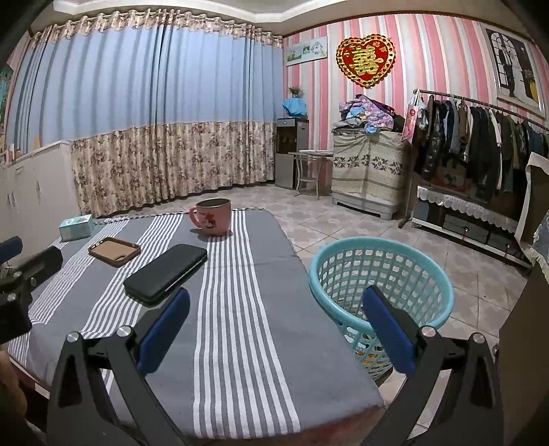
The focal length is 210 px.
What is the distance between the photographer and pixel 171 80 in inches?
71.87

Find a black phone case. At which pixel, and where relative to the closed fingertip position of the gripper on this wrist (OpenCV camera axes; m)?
(166, 272), offset (-0.170, 0.038, 0.162)

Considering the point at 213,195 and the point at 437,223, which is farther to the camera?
the point at 213,195

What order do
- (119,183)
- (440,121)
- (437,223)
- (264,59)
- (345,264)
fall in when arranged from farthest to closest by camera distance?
(264,59) > (119,183) > (437,223) > (440,121) > (345,264)

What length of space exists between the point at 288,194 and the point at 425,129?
181.4cm

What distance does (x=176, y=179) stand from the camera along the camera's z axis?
235.5 centimetres

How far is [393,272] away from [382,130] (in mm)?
1795

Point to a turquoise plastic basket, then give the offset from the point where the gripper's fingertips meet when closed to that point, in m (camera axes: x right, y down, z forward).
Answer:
(379, 278), offset (0.225, 0.078, 0.280)

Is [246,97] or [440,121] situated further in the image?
[246,97]

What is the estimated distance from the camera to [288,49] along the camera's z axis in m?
2.54

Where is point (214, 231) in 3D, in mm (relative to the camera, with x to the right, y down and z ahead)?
(-130, 13, 440)

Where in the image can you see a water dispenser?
(291, 151)

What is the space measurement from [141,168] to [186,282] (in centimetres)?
229.6

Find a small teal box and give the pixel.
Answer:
[76,227]

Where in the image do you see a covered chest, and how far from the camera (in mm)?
[368, 171], 1898 mm

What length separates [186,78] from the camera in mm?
1930

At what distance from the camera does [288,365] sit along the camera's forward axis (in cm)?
17.4

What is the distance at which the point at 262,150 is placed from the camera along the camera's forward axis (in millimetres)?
2981

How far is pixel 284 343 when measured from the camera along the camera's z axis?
20.1 centimetres

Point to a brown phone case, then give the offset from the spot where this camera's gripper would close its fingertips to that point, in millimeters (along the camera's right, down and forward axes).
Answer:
(114, 250), offset (-351, 19, 231)

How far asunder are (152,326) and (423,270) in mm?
424

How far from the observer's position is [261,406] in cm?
13.0

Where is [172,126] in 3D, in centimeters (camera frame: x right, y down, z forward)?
(-120.5, -115.5, 207.8)
